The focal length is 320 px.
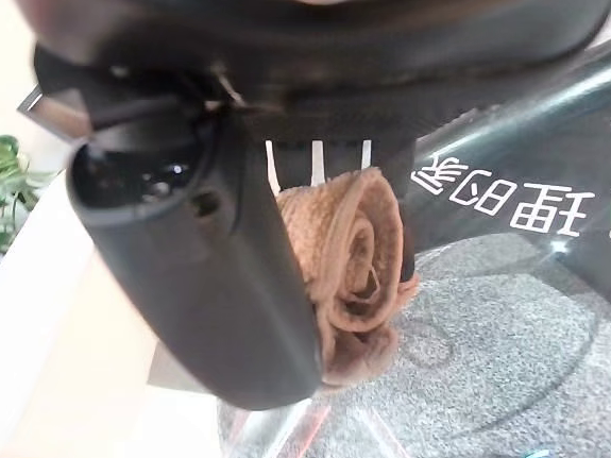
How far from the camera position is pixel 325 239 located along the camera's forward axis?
0.240 ft

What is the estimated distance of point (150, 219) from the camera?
46mm

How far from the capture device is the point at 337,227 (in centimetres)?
7.3

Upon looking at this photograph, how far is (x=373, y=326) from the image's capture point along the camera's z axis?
0.082 meters

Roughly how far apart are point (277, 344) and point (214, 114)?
4.4 centimetres

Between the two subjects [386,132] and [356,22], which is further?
[386,132]

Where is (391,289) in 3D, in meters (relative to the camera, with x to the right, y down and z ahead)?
(0.023, 0.016, 0.083)

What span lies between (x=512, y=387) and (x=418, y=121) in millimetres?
419

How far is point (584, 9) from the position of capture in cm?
4.2

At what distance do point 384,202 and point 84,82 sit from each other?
0.064 metres

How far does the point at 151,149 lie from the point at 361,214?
0.049 metres

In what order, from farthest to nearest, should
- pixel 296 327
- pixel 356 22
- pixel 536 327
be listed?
pixel 536 327, pixel 296 327, pixel 356 22

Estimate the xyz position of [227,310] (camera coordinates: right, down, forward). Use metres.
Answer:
(-0.014, 0.015, 0.057)

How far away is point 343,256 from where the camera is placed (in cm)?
7.5

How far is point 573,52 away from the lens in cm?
4.9

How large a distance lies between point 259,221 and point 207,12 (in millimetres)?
30

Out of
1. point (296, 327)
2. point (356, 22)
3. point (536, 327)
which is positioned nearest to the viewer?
point (356, 22)

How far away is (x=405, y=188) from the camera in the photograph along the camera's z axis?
9.7 centimetres

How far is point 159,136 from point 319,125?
2.8 cm

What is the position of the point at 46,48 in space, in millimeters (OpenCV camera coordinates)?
(-37, -26, 47)

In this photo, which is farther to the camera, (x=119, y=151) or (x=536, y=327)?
(x=536, y=327)

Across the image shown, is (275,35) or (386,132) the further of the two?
(386,132)

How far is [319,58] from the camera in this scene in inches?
1.83
